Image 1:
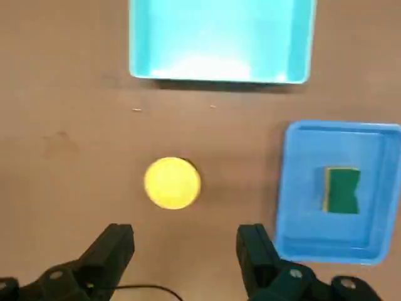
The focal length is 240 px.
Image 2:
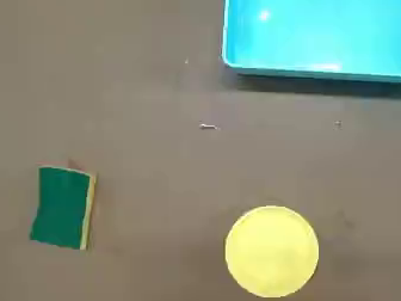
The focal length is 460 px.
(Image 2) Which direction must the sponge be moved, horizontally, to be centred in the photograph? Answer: right
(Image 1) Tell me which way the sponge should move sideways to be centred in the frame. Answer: left
